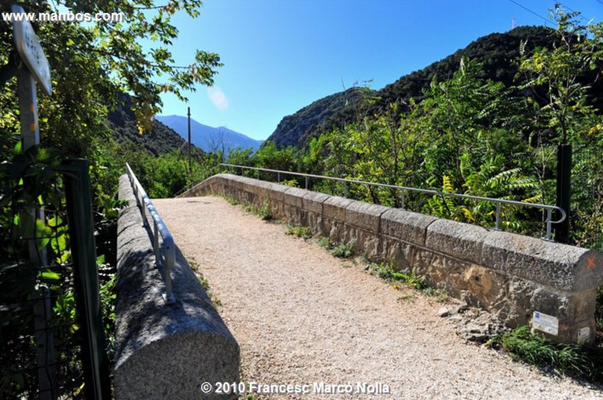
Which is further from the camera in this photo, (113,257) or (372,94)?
(372,94)

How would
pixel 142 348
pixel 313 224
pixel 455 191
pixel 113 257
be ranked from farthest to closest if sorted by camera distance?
pixel 313 224
pixel 455 191
pixel 113 257
pixel 142 348

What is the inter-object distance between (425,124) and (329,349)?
5.16 metres

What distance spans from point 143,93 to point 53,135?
1212 millimetres

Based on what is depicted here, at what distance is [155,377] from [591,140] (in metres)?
6.57

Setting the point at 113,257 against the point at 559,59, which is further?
the point at 559,59

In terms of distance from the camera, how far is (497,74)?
14.4 m

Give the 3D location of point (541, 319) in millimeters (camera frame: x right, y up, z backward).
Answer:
(1996, -997, -3153)

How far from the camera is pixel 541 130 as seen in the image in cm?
724

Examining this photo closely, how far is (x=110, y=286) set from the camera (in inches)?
104

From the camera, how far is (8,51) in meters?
3.07

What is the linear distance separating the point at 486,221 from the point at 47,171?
4857 mm

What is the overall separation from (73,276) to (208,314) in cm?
66

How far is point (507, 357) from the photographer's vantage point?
10.3 ft

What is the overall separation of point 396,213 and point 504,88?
13.9ft

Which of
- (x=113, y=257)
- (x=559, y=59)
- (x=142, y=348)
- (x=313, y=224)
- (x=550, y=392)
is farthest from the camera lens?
(x=313, y=224)

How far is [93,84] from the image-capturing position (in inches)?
194

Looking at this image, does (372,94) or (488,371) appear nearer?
(488,371)

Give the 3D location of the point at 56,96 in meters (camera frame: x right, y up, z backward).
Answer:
(-2.99, 1.26, -4.60)

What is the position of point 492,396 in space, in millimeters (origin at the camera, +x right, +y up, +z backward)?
(1350, -1391, -2679)

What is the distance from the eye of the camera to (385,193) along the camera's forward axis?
7.01 metres

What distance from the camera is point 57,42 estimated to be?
391 cm

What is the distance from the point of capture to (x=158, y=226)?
2237 millimetres
